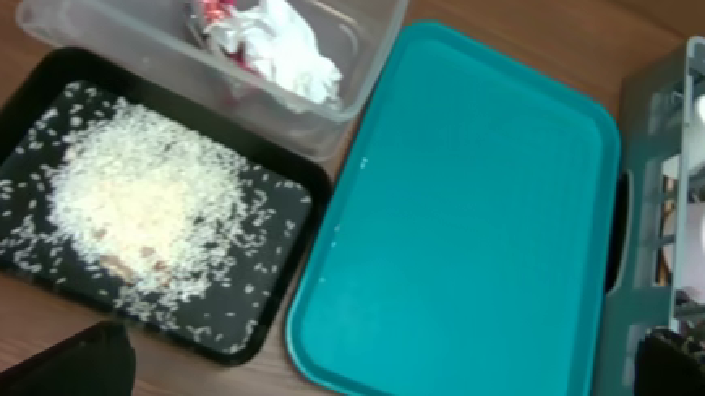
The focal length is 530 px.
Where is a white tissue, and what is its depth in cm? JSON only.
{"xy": [268, 31], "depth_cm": 51.4}
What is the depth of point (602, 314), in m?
0.55
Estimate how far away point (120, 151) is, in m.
0.47
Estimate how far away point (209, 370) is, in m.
0.43
